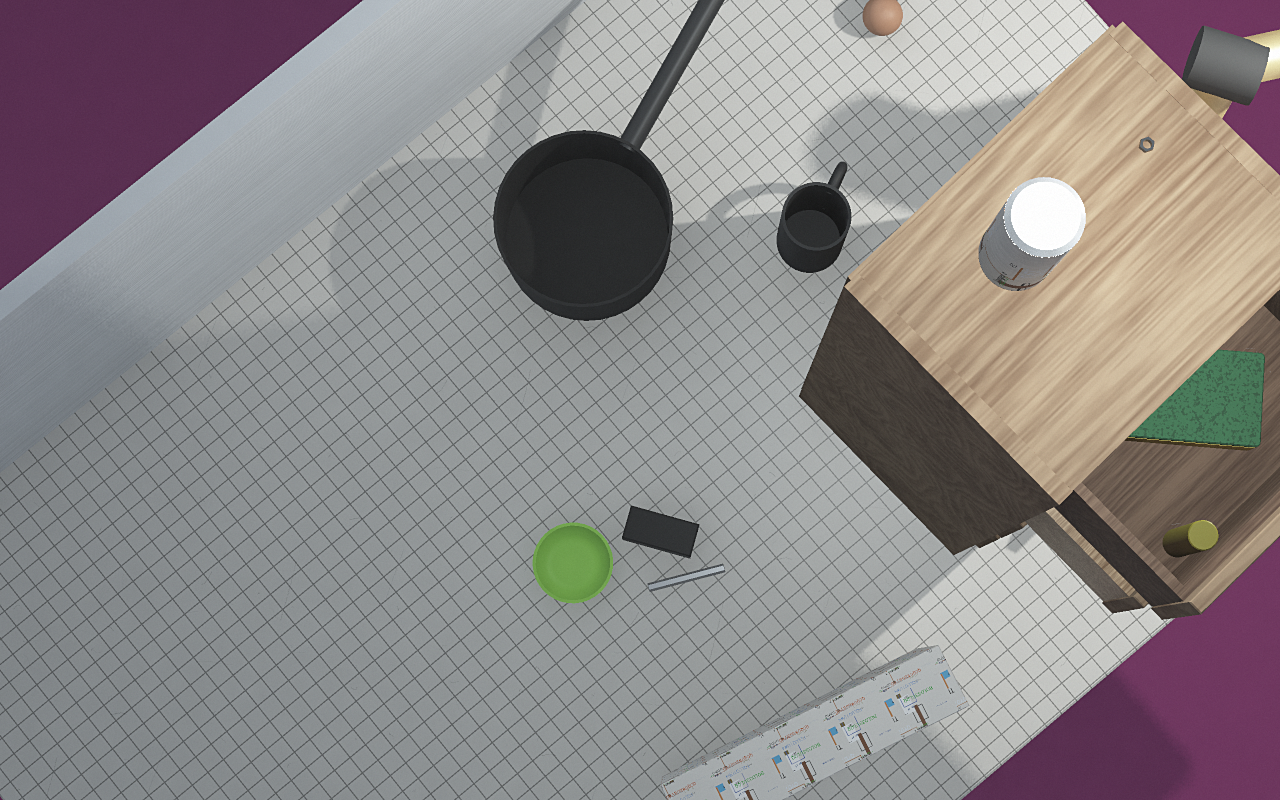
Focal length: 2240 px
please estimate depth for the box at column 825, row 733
1.95 metres

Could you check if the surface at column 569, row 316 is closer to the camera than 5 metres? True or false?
True

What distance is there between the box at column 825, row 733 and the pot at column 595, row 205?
0.58 metres

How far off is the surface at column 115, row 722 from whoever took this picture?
2.15 metres

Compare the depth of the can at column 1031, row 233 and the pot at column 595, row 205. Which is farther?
The pot

